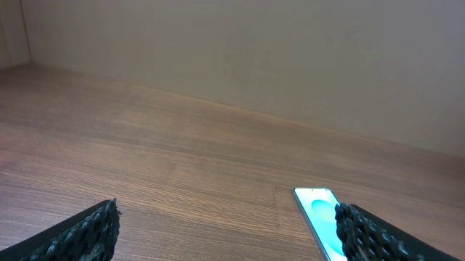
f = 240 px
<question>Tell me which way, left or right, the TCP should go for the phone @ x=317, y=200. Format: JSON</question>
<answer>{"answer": "right"}</answer>
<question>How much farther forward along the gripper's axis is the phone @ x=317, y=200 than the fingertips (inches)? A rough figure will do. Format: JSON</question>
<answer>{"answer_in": 8}</answer>
